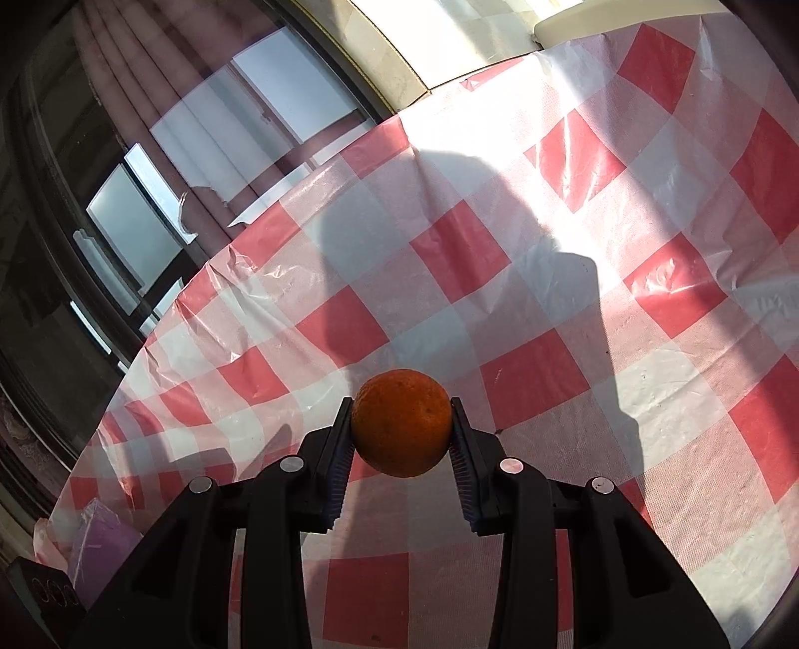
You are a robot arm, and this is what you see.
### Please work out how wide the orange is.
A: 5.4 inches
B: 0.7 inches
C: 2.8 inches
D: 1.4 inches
D

